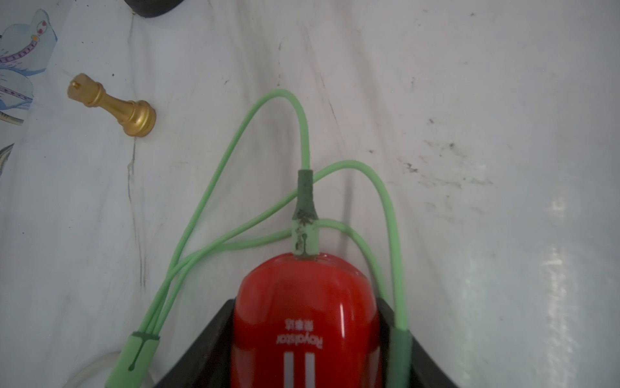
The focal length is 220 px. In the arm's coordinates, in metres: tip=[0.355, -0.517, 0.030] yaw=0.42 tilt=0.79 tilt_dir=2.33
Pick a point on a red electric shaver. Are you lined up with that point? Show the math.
Red electric shaver: at (307, 318)
Where the gripper would land if lowered vertically: (307, 312)
Offset right in the picture ≈ 0.010 m
Offset up in the picture ≈ 0.005 m, ignoring height (the point only appears below the landing spot because of the viewpoint)
Picture right, in the arm's axes = (cos(yaw), sin(yaw)) = (cos(0.42), sin(0.42)) = (0.913, 0.408)
Picture up, in the arm's axes = (-sin(yaw), cos(yaw)) = (-0.408, 0.913)
Move = offset right × picture right + offset up × picture up = 0.010 × (0.913, 0.408) + 0.005 × (-0.408, 0.913) = (0.007, 0.009) m
Target = tip + move = (0.355, -0.517) + (0.007, 0.009) = (0.362, -0.508) m
Distance to move = √(0.007² + 0.009²) = 0.011 m
Lined up (within 0.02 m)? 0.011 < 0.02, so yes
